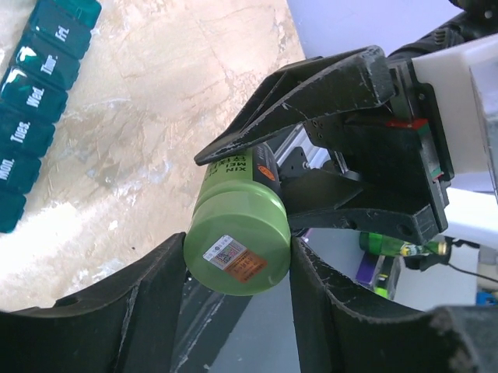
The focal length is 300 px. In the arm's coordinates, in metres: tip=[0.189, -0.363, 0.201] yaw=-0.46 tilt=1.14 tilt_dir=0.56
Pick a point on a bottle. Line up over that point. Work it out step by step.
Bottle: pixel (237, 240)
Where the gripper would land: (237, 238)
Error right in the image ≈ -0.012 m
Error up in the image ≈ 0.001 m
Image right, in the arm's axes = (cos(yaw), sin(yaw)) = (cos(-0.46), sin(-0.46)) = (0.896, -0.444)
Image up, in the arm's axes = (-sin(yaw), cos(yaw)) = (0.444, 0.896)
Move = error right * image right + error up * image up = -0.012 * (0.896, -0.444) + 0.001 * (0.444, 0.896) = (-0.010, 0.006) m
New position = tip + move = (0.189, -0.363) + (-0.010, 0.006) = (0.179, -0.357) m
Length of the move = sqrt((-0.010)^2 + 0.006^2) = 0.012 m
Already lined up (within 0.02 m)? 0.012 < 0.02, so yes
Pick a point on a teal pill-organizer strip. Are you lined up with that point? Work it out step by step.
Teal pill-organizer strip: pixel (42, 71)
Where the gripper would land: (237, 238)
Error right in the image ≈ -0.042 m
Error up in the image ≈ 0.116 m
Image right, in the arm's axes = (cos(yaw), sin(yaw)) = (cos(-0.46), sin(-0.46)) = (0.896, -0.444)
Image up, in the arm's axes = (-sin(yaw), cos(yaw)) = (0.444, 0.896)
Move = error right * image right + error up * image up = -0.042 * (0.896, -0.444) + 0.116 * (0.444, 0.896) = (0.014, 0.123) m
New position = tip + move = (0.189, -0.363) + (0.014, 0.123) = (0.203, -0.240) m
Length of the move = sqrt(0.014^2 + 0.123^2) = 0.124 m
Lined up (within 0.02 m)? 0.124 >= 0.02, so no
